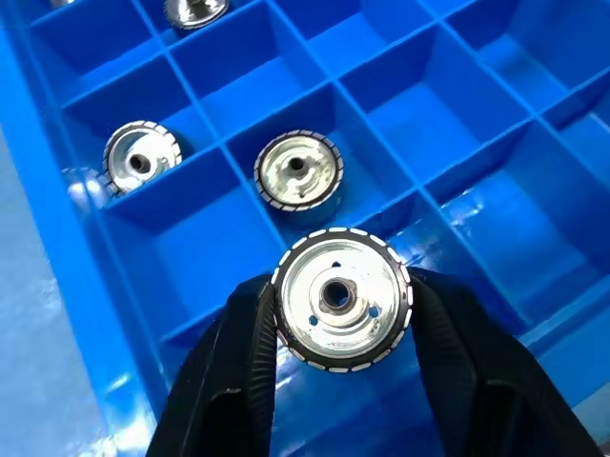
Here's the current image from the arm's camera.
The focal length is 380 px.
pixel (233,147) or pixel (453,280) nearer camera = pixel (453,280)
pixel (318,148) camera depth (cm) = 15
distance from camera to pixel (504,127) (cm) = 15
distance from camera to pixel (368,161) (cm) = 16
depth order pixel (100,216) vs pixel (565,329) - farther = pixel (100,216)
